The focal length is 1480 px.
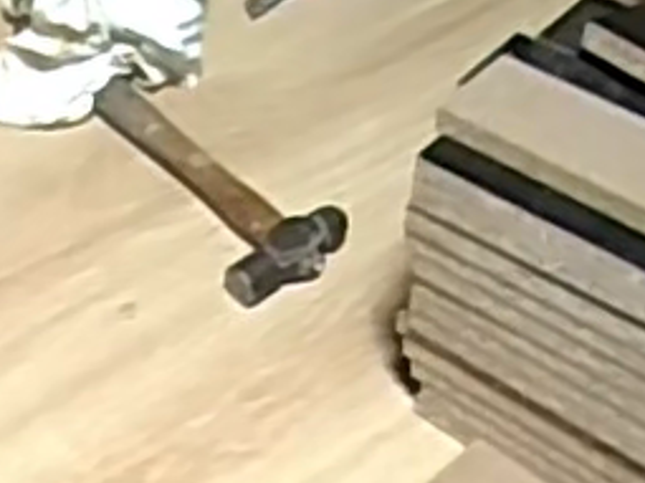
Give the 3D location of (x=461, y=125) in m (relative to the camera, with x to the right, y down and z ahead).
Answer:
(0.058, -0.049, 0.640)

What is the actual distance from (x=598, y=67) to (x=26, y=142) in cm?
36.1

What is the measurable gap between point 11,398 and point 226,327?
0.119 m

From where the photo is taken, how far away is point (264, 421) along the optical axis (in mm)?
745

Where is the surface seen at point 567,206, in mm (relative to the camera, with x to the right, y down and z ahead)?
(98, -14, 611)

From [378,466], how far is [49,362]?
184mm

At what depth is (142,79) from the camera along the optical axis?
0.911 metres

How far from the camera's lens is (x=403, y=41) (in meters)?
0.958

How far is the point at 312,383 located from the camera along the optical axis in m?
0.766

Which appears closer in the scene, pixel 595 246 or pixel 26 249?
pixel 595 246

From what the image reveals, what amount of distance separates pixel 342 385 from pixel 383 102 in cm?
21.8

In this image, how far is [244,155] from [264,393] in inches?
7.10

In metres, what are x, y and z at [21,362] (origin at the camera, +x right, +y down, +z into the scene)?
(-0.159, 0.064, 0.772)

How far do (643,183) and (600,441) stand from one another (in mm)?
124

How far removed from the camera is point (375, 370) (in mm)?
773

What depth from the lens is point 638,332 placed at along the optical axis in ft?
2.004

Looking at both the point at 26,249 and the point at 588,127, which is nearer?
the point at 588,127

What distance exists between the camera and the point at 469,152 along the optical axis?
0.635 m

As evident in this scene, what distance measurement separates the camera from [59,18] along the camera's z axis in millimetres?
891

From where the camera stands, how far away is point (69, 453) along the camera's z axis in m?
0.728
